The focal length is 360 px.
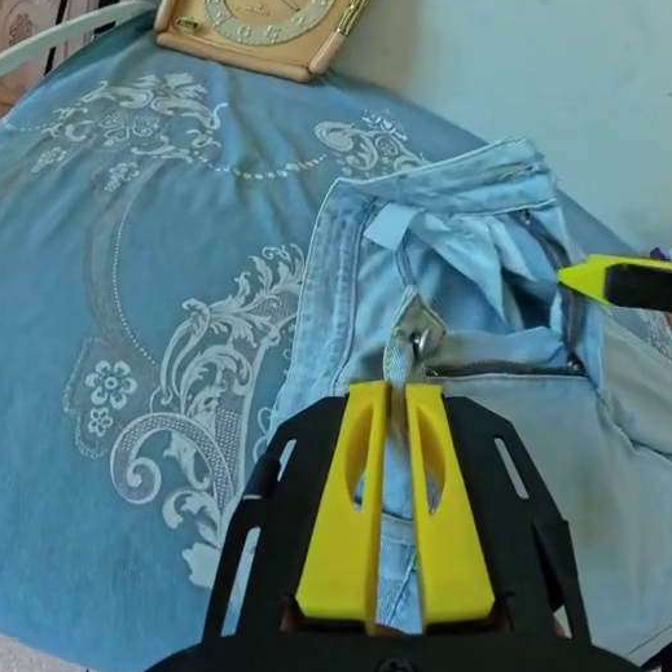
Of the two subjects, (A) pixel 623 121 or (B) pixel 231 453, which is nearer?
(B) pixel 231 453

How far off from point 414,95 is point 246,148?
1.987ft

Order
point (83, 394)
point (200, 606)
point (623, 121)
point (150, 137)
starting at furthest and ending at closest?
point (623, 121) > point (150, 137) > point (83, 394) > point (200, 606)

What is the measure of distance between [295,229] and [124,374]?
27.0 centimetres

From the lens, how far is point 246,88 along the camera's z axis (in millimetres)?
652

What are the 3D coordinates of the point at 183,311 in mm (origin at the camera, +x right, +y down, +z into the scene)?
(-152, -28, 353)

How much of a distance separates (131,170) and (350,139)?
39.2 centimetres

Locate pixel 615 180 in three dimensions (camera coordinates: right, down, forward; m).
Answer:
(0.848, -0.540, 0.896)

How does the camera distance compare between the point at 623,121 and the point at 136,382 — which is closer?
the point at 136,382

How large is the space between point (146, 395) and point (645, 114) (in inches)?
51.38

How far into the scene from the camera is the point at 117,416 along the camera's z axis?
277 millimetres

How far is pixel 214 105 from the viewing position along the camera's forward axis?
584 mm

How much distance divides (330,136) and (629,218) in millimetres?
1057

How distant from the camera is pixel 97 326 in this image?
31.5 cm

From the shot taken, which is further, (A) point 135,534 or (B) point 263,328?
(B) point 263,328

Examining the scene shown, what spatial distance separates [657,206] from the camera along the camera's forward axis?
0.902 m

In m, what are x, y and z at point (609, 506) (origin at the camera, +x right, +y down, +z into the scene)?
(0.365, 0.219, 0.361)

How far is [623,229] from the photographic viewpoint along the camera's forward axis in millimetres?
1013

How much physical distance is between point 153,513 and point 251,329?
0.194 m

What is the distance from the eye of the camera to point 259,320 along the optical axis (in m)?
0.376

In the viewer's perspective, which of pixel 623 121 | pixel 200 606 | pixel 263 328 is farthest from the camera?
pixel 623 121

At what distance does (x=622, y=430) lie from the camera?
46.1cm

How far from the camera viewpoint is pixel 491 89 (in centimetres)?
81.7
